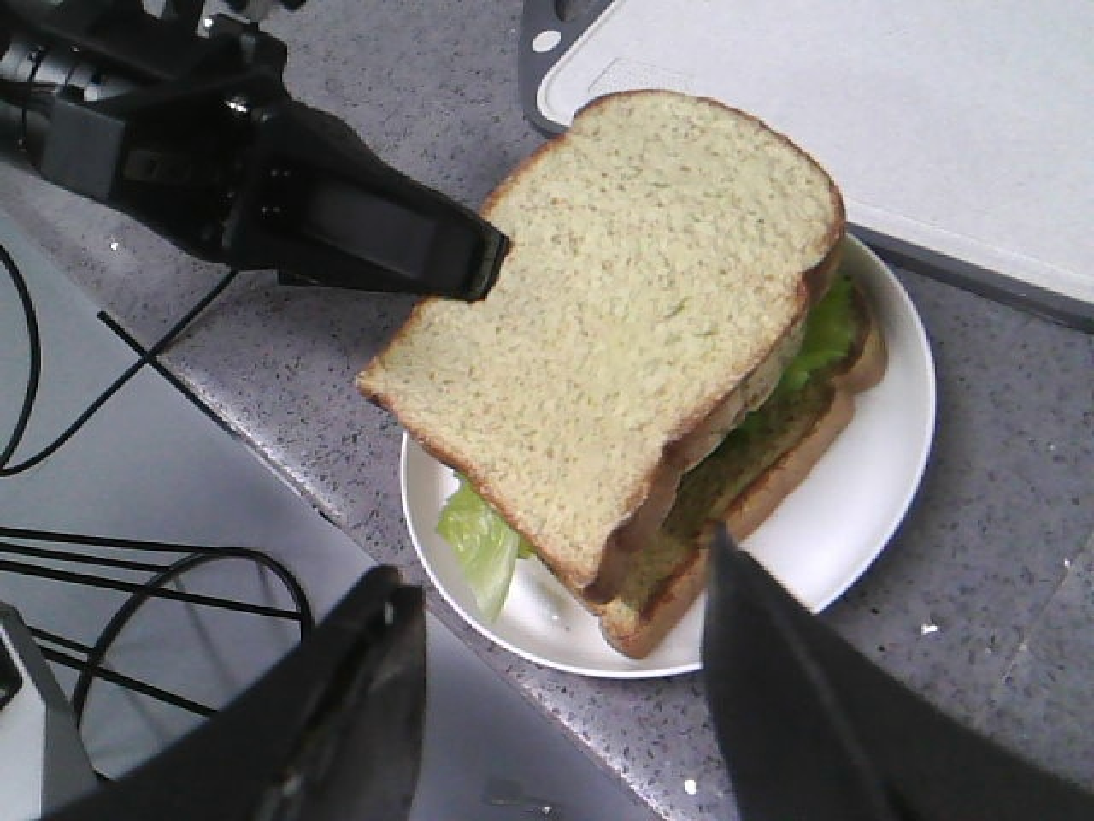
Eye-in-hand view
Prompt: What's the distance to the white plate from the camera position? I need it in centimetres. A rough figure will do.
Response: 25

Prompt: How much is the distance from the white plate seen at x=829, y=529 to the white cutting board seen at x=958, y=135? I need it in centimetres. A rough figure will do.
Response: 16

